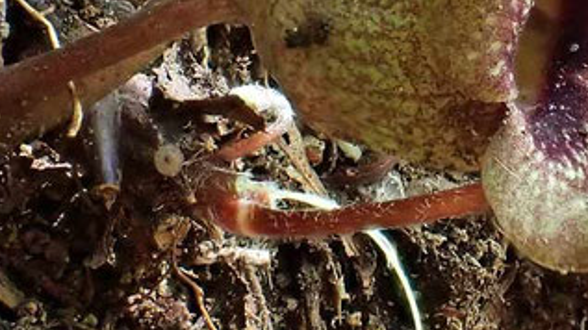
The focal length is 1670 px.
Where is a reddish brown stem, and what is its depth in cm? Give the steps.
Pixel: (340, 217)
Edge pixels: (214, 217), (485, 206)
Size in the image = √((485 − 214)² + (217 − 206)²) = 271 px
Real size ≈ 1.3 cm
Distance from the camera = focal length × real size ÷ size in the image = 1670 × 1.3 ÷ 271 = 8.0 cm
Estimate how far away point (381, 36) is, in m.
0.068
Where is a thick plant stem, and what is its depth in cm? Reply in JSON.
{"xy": [82, 71], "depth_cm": 7.7}
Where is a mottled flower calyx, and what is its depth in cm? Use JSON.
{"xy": [475, 41], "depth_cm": 6.5}
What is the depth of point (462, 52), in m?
0.065
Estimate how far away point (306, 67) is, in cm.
7.0
